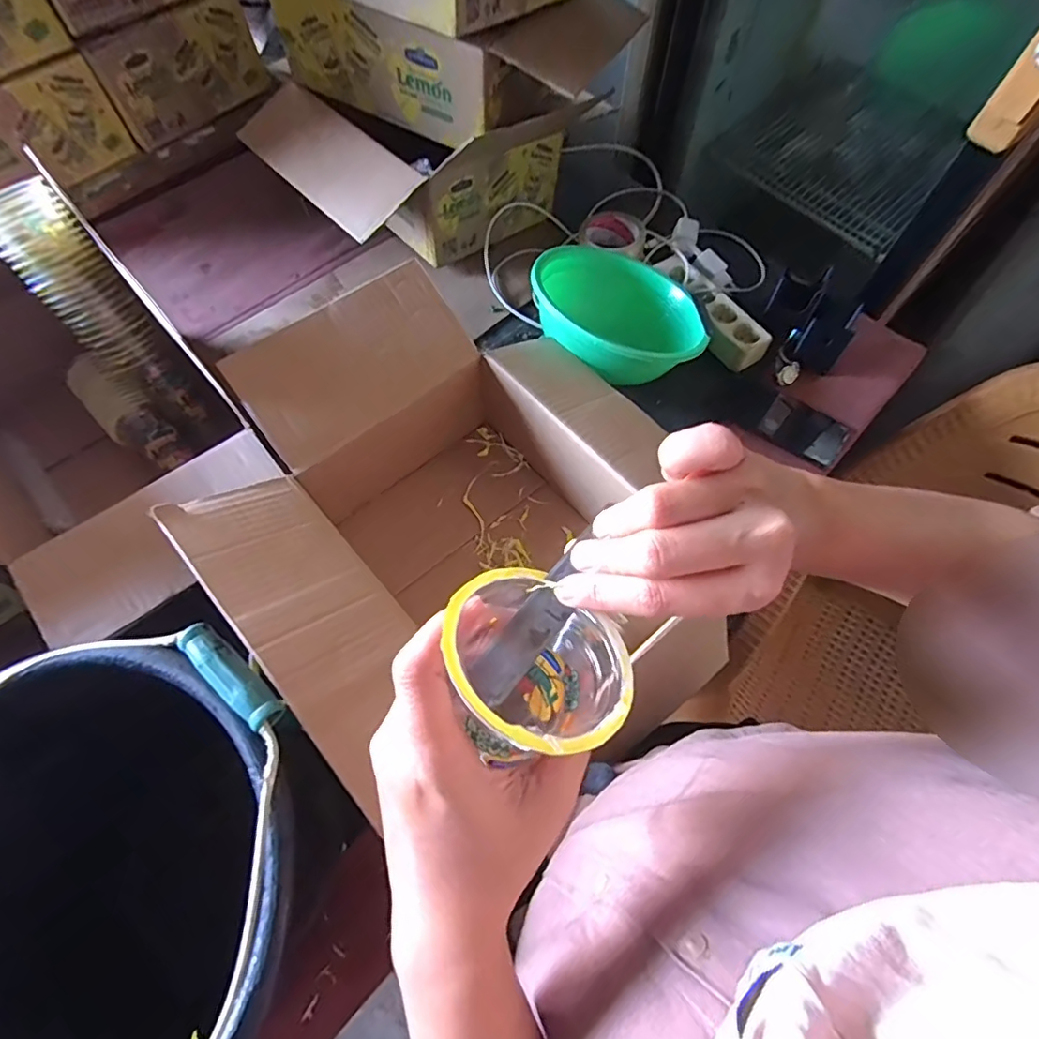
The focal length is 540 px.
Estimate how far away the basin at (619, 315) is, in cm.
69.2
